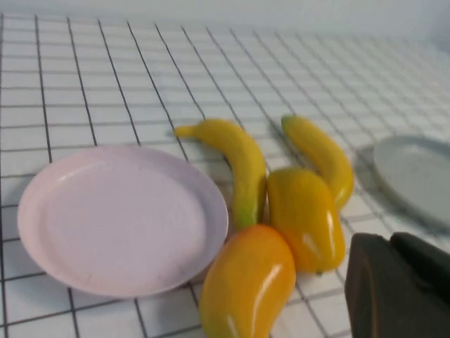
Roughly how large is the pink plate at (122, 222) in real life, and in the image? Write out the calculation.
Real size ≈ 18.0 cm
Opposite edges: (18, 222), (227, 222)
Size in pixels = 227 - 18 = 209 px
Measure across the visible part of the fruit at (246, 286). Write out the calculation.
Real size ≈ 6.1 cm
Opposite edges: (211, 267), (283, 306)
Size in pixels = √((283 - 211)² + (306 - 267)²) = 82 px
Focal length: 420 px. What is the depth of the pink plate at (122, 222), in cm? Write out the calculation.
Distance from the camera = focal length × real size / size in pixels = 420 × 18.0 / 209 = 36.2 cm
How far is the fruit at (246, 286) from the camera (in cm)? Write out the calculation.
Distance from the camera = focal length × real size / size in pixels = 420 × 6.1 / 82 = 31.2 cm
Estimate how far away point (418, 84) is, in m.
0.735
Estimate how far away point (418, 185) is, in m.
0.503
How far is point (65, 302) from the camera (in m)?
0.330
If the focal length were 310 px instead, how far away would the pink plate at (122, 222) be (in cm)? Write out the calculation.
Distance from the camera = focal length × real size / size in pixels = 310 × 18.0 / 209 = 26.7 cm
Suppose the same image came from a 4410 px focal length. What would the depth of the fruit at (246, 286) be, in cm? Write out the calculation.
Distance from the camera = focal length × real size / size in pixels = 4410 × 6.1 / 82 = 328.1 cm
